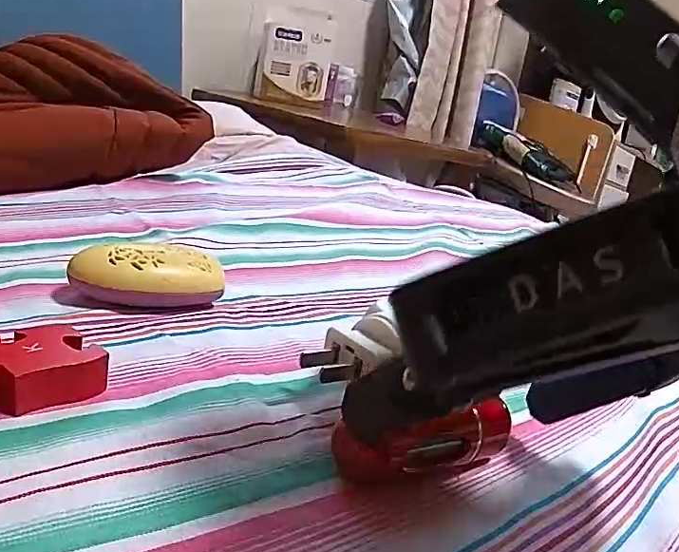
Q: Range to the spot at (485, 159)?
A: 141 centimetres.
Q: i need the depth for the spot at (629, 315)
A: 9 centimetres.
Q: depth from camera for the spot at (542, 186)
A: 182 centimetres.
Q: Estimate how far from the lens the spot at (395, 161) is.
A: 124 centimetres.
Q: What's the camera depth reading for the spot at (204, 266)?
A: 27 centimetres.
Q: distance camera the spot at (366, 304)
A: 34 centimetres.
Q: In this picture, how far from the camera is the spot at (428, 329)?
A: 11 centimetres.
